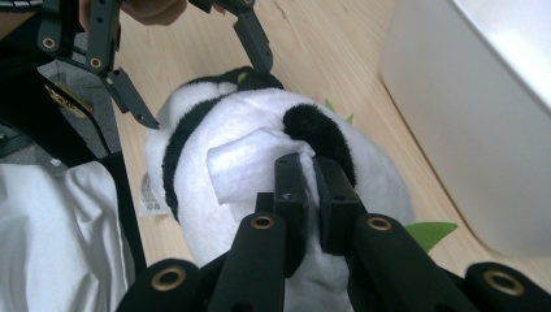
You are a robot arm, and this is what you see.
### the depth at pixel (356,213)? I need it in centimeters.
Close to 7.6 centimeters.

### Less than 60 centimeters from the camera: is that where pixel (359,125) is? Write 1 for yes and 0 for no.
1

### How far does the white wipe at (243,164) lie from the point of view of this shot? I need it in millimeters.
About 108 millimeters.

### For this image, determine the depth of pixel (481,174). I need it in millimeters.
The camera is 217 millimeters from pixel (481,174).

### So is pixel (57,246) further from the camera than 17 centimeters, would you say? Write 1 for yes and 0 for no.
1

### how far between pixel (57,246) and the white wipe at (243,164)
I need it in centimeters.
approx 32.1 centimeters

